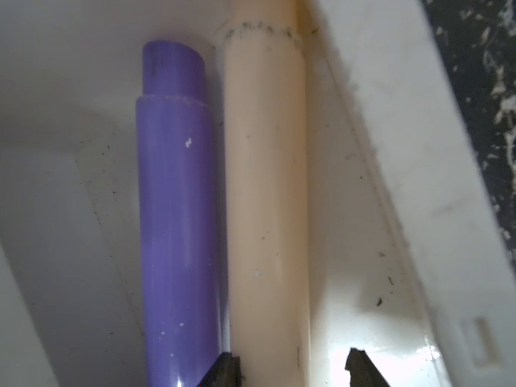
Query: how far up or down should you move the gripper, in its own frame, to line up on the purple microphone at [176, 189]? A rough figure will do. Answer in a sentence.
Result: It's 2 inches up.
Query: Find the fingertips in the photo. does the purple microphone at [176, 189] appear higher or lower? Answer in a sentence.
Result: In the photo, the purple microphone at [176, 189] appears higher than the fingertips.
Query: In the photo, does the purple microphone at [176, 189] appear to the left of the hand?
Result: yes
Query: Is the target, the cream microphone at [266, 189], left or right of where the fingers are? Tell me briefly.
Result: The cream microphone at [266, 189]? left.
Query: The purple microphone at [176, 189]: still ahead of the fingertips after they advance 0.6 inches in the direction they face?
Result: yes
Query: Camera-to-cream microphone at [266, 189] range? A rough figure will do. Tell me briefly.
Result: Estimated at 3 inches.
